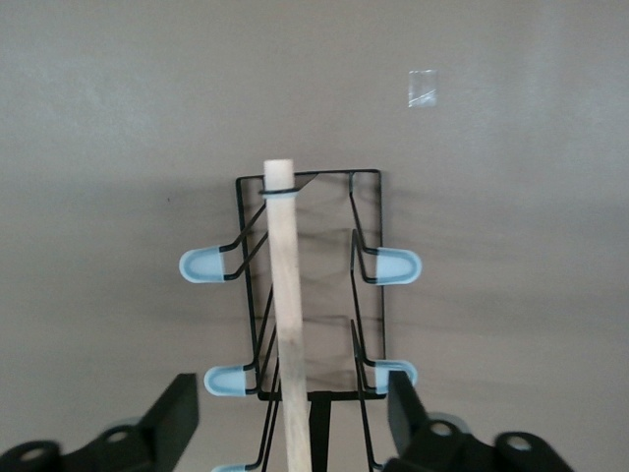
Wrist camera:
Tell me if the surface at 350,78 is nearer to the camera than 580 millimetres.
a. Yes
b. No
a
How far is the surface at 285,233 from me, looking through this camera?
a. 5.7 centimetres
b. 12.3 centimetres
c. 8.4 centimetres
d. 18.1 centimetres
d
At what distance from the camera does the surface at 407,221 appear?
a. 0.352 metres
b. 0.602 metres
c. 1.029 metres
a
